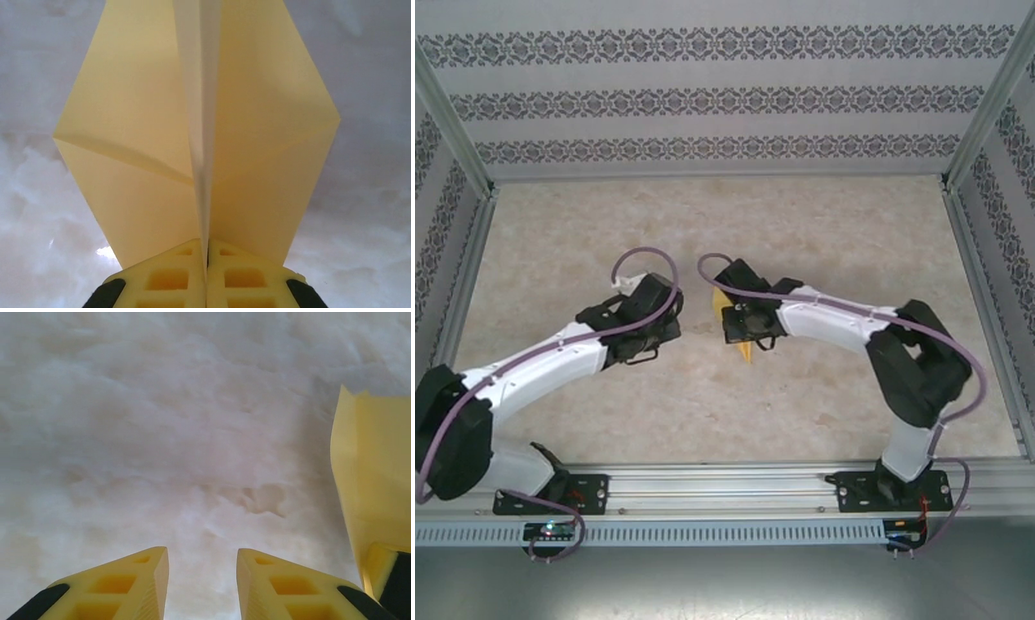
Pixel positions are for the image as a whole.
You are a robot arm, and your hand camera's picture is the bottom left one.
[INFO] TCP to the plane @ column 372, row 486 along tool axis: 4 inches.
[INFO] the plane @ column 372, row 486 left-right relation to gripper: Right.
